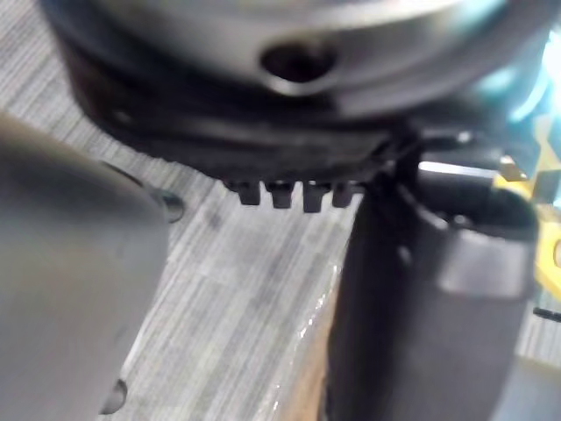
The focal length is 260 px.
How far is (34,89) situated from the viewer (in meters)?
0.481

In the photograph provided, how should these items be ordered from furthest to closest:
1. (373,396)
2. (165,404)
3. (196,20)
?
(165,404) > (373,396) > (196,20)

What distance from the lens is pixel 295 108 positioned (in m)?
0.045

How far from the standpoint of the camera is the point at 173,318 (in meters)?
0.591

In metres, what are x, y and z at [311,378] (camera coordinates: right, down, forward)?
(0.047, 0.372, 0.636)

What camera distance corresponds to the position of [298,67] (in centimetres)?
4.3

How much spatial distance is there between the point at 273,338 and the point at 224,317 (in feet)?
0.493

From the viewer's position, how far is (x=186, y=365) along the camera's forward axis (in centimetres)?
61.2

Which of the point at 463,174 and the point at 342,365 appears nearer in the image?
the point at 463,174

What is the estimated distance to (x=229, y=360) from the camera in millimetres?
655

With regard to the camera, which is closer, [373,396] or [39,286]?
[373,396]

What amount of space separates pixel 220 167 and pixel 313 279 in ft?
2.263

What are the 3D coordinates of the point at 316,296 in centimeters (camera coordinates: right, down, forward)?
(6.9, 20.1, 73.9)

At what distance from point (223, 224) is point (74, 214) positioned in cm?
51.4

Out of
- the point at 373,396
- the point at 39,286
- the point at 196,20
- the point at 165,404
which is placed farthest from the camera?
the point at 165,404

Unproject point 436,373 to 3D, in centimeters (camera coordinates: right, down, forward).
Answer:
(2.6, 2.7, 4.8)

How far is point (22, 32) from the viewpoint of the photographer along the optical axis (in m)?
0.463

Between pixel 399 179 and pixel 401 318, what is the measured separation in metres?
0.027

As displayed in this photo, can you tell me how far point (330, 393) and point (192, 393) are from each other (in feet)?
2.293

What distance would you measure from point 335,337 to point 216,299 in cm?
60.2

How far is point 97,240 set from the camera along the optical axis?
0.365 ft

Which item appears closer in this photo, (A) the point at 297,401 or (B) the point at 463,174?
(B) the point at 463,174

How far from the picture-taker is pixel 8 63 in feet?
1.513
